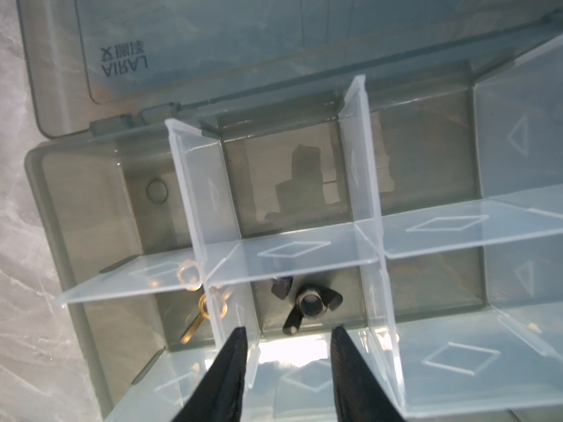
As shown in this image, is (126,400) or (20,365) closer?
(126,400)

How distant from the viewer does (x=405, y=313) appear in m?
0.151

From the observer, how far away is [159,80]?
0.145 meters

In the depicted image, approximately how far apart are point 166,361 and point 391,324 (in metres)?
0.146

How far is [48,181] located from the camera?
11.7 cm

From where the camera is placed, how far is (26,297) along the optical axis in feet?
0.600

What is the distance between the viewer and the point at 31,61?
15.3cm

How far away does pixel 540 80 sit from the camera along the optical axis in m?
0.088

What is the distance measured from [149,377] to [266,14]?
212 mm

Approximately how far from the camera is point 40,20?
0.486 ft

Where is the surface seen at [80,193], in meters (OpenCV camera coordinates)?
(-0.108, -0.009, 0.131)

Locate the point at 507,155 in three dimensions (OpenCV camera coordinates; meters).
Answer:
(0.109, -0.025, 0.110)

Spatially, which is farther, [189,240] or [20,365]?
[20,365]

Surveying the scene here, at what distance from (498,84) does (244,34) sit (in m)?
0.133

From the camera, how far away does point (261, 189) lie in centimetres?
14.8

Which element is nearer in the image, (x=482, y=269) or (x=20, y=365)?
(x=482, y=269)

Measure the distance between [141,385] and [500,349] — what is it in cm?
19.6
